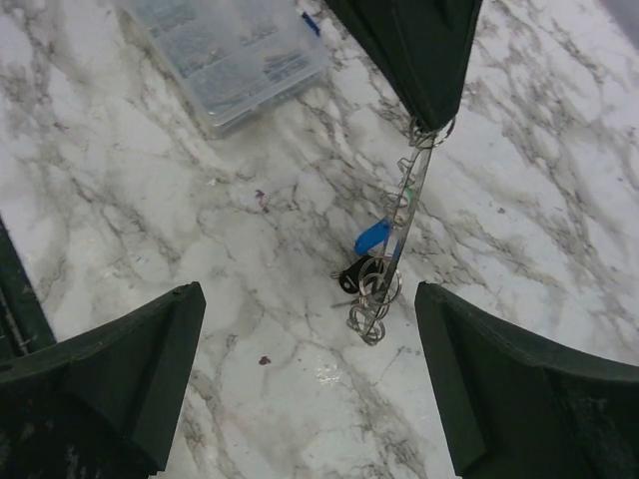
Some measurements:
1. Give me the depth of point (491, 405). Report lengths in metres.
0.083 m
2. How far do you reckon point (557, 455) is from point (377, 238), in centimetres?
29.0 cm
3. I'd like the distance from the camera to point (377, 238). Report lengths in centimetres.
35.0 cm
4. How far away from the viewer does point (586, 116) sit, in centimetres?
44.4 cm
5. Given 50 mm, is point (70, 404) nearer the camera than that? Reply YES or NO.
NO
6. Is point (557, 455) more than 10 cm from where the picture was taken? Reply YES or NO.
NO
